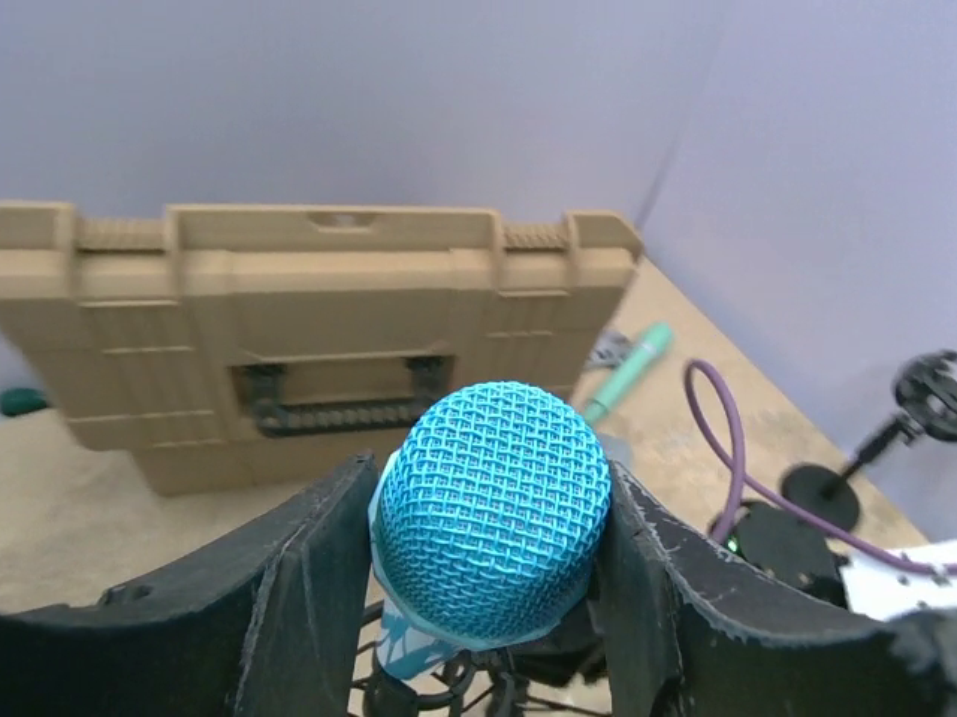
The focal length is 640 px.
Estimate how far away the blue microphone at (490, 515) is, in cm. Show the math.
Real size: about 4.9 cm
Edges: (483, 382), (498, 649)
Apparent size = sqrt((498 - 483)^2 + (649 - 382)^2) = 267 px
Depth = focal length * real size / apparent size = 640 * 4.9 / 267 = 11.7 cm
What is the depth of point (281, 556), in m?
0.085
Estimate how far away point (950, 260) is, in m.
0.755
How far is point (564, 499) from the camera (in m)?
0.114
